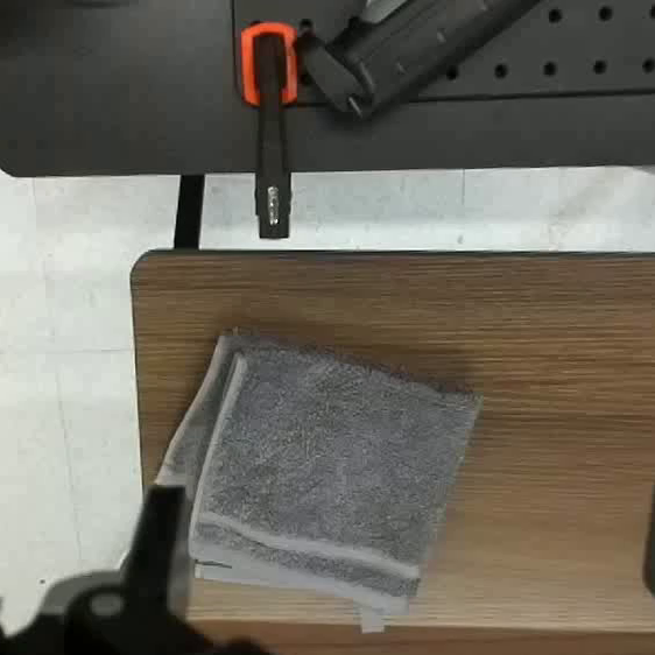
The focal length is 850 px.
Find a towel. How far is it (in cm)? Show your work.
Pixel: (338, 456)
Edges: (174, 437), (444, 519)
Span in the image = sqrt((444 - 174)^2 + (519 - 437)^2) = 282 px
Actual span: about 18.8 cm
Distance from the camera = focal length * actual span / span in the image = 850 * 18.8 / 282 = 56.7 cm
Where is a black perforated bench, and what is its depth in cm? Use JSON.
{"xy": [115, 106], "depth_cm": 48.2}
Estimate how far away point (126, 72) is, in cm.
47.5
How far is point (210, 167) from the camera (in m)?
0.494
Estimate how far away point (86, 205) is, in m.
1.250
